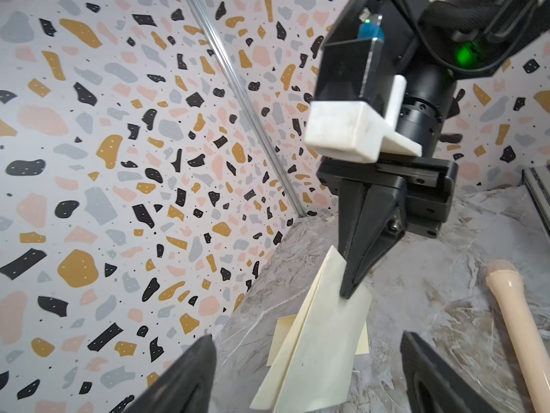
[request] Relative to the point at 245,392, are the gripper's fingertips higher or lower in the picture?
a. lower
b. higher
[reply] b.
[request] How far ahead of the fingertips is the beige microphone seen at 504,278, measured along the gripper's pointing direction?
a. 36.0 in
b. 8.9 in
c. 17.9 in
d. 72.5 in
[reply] b.
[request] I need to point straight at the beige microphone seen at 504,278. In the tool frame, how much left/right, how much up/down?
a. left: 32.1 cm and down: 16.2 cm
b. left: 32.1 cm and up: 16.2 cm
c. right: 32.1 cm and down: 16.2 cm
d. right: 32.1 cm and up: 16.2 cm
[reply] c.
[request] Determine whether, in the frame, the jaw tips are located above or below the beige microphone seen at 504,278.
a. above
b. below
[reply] b.
